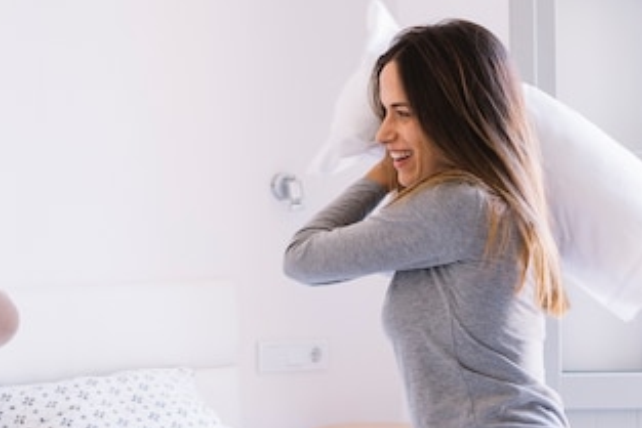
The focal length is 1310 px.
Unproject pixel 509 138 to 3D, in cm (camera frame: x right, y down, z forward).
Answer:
(29, -11, 203)

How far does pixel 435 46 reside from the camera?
2034 mm

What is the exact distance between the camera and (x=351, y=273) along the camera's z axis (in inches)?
79.4

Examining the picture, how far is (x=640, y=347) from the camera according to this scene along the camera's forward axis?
3.13 metres

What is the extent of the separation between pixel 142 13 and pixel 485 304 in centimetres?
173

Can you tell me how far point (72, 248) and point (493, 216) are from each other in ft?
5.14

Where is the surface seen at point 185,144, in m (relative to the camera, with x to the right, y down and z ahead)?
(-0.36, -0.18, 3.44)

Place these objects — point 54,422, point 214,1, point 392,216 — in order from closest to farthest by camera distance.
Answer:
point 392,216 → point 54,422 → point 214,1

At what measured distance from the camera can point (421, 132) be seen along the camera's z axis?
2.04 metres

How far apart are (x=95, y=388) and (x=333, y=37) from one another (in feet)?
4.19

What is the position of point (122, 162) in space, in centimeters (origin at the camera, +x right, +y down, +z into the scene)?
(-51, -13, 334)

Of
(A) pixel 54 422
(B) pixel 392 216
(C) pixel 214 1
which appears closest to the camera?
(B) pixel 392 216

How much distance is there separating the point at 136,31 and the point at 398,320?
1.62 metres

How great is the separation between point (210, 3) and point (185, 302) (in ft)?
2.65

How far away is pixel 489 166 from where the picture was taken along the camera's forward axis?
78.9 inches

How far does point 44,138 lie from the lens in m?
3.22

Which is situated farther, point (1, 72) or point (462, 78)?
point (1, 72)

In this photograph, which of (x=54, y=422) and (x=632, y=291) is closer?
(x=632, y=291)

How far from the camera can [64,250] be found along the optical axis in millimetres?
3229

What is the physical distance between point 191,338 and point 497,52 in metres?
1.49

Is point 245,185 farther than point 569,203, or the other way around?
point 245,185

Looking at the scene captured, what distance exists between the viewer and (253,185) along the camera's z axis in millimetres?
3540

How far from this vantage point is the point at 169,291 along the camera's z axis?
3.28 meters
